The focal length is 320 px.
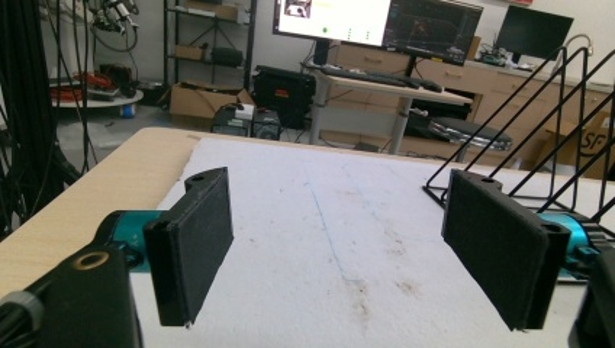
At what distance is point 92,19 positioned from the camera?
2197 mm

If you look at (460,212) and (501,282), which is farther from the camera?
(460,212)

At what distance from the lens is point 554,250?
6.5 centimetres

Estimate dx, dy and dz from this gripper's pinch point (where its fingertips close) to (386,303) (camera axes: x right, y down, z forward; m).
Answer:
(0.040, 0.075, 0.085)

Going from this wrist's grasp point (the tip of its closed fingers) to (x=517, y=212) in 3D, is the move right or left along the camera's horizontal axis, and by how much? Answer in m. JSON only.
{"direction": "right", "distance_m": 0.040}

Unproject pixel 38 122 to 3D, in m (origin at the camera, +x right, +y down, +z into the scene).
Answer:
(-0.834, -0.158, 0.966)

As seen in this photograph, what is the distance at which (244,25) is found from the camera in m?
2.897

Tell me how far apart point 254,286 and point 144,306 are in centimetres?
6.1

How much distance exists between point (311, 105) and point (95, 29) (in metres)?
1.910

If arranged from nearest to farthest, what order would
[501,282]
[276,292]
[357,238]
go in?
[501,282], [276,292], [357,238]

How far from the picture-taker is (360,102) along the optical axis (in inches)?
95.58

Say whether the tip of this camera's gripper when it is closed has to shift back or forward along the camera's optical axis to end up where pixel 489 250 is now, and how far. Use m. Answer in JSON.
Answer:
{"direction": "back", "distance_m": 0.031}

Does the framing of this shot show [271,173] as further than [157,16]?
No

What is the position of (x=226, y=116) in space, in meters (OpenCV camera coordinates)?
(-0.415, -0.292, 1.613)

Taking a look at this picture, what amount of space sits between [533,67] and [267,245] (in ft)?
11.973

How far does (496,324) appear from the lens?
197 mm

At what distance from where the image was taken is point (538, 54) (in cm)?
298.4

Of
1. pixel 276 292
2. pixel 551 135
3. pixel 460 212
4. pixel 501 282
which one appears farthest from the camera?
pixel 551 135

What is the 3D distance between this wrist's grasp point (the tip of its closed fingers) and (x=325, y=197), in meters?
0.208

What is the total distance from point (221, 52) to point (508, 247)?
3119 mm

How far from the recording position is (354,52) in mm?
2532

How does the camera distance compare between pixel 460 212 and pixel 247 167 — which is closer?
pixel 460 212

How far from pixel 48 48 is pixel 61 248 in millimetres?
2817

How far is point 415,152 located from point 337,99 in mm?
973

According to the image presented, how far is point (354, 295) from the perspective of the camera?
0.658 ft

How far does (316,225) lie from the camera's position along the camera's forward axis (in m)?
0.270

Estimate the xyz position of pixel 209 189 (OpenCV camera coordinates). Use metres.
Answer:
(-0.026, 0.004, 0.085)
